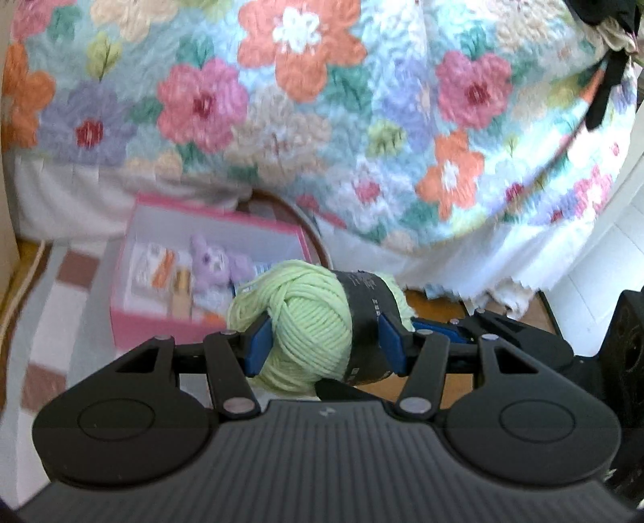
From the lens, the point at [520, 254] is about 24.0 in away.
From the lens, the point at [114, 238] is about 16.2 in away.
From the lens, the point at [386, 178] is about 17.5 in away.
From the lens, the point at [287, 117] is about 14.6 in away.
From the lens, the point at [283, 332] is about 5.1 in away.
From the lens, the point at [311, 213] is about 20.2 in away.
